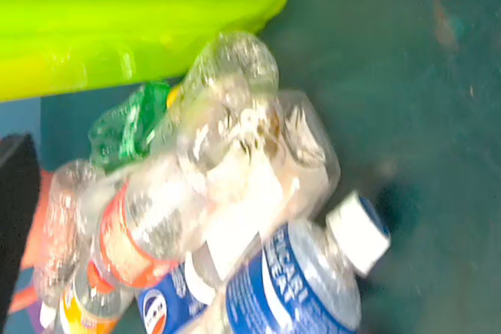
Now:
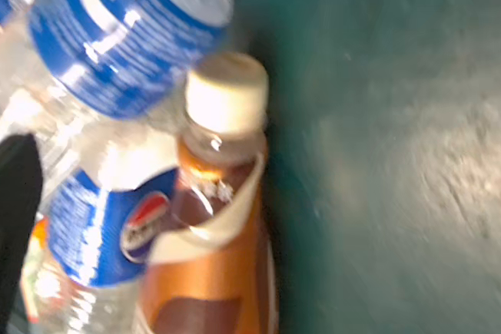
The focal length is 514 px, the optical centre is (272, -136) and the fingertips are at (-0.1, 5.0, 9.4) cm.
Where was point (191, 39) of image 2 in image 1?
out of view
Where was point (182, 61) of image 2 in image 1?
out of view
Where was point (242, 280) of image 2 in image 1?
out of view
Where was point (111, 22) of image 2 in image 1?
[286, 320]
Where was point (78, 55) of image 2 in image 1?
out of view
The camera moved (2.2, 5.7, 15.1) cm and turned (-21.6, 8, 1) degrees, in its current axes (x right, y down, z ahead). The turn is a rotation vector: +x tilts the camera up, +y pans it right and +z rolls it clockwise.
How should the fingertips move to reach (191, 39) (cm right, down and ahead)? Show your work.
Same point in image 1: out of view, so can't triangulate
Estimated depth ≈ 17.8 cm
Right of the camera ≈ -2.8 cm
Down from the camera ≈ 5.7 cm
From the fingertips = (right, down, depth) - fingertips = (-2.8, 5.7, 17.8) - (-0.1, 5.0, 9.4) = (-2.7, 0.7, 8.4) cm
Between the fingers? no
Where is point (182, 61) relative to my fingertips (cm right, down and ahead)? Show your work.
Same point in image 1: out of view, so can't triangulate
Estimated depth ≈ 18.0 cm
Right of the camera ≈ -3.2 cm
Down from the camera ≈ 6.5 cm
From the fingertips = (right, down, depth) - fingertips = (-3.2, 6.5, 18.0) - (-0.1, 5.0, 9.4) = (-3.1, 1.5, 8.6) cm
Between the fingers? no
